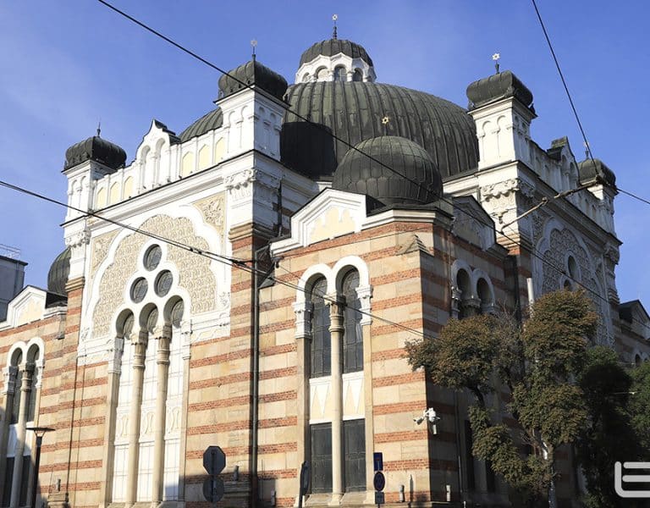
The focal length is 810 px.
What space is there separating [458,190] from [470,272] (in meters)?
5.71

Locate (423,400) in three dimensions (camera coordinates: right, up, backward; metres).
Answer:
(2.51, -3.71, -20.53)

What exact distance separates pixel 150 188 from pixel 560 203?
15.0 metres

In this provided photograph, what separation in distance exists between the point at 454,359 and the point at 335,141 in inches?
550

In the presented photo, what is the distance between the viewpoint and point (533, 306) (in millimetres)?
20172

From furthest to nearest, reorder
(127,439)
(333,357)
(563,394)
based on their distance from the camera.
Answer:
1. (127,439)
2. (333,357)
3. (563,394)

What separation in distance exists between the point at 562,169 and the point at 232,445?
1668cm

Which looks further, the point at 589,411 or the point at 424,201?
the point at 424,201

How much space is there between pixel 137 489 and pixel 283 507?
6.18 meters

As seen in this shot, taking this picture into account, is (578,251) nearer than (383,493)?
No

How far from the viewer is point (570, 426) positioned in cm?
1814

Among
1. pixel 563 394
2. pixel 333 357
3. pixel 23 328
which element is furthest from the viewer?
pixel 23 328

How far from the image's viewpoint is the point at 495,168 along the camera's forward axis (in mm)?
27266

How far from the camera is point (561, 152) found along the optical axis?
103 ft

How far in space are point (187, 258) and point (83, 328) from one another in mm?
5628

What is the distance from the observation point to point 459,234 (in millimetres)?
23906

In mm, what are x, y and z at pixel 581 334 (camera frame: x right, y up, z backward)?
(6142, -1933, -19312)

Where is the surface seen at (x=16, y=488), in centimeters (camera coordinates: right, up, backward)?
(-1176, -892, -3078)

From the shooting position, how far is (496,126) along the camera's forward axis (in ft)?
91.1

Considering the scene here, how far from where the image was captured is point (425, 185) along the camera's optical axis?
25.1 metres

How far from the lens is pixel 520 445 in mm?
24062

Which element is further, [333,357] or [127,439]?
[127,439]

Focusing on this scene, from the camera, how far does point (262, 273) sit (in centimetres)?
2431
